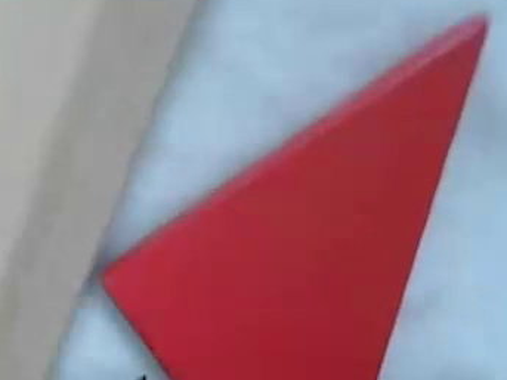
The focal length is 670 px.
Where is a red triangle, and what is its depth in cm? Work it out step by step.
Location: (306, 286)
Endpoints: (169, 221), (403, 295)
Apparent size = sqrt((403 - 169)**2 + (295 - 221)**2) = 245 px
Real size ~ 4.1 cm
Depth = focal length * real size / apparent size = 670 * 4.1 / 245 = 11.2 cm
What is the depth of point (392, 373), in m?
0.122
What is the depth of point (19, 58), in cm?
10.6
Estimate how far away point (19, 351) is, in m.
0.121
